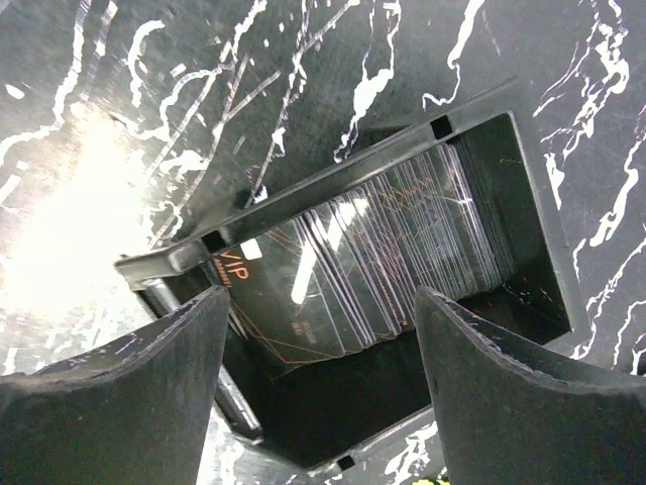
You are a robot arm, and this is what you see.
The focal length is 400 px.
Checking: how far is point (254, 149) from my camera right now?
206 mm

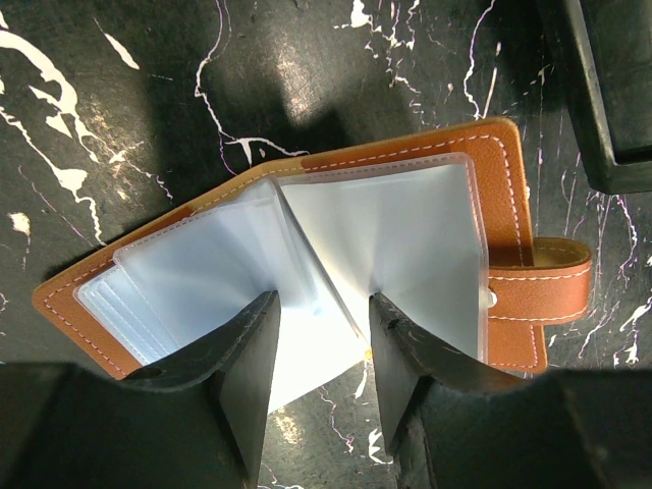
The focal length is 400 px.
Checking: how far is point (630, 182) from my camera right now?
131 mm

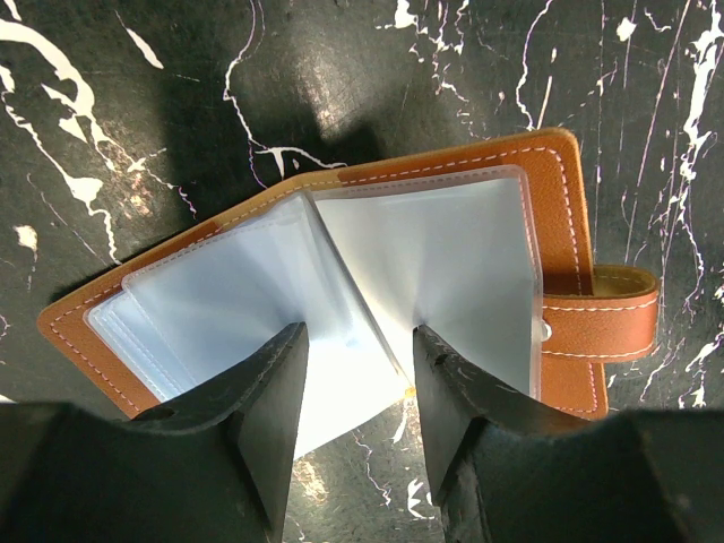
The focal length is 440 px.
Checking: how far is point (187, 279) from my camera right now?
127 mm

